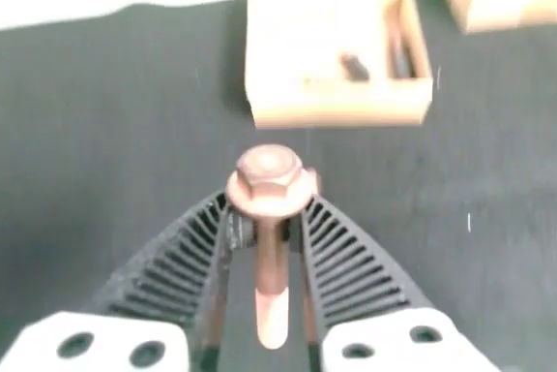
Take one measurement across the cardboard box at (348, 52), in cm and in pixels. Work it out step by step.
Actual size ≈ 16.3 cm
Opposite edges: (246, 55), (426, 51)
Size in pixels = sqrt((426 - 246)^2 + (55 - 51)^2) = 180 px
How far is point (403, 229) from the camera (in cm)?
34.4
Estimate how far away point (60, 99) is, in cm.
42.3
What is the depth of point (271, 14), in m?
0.473
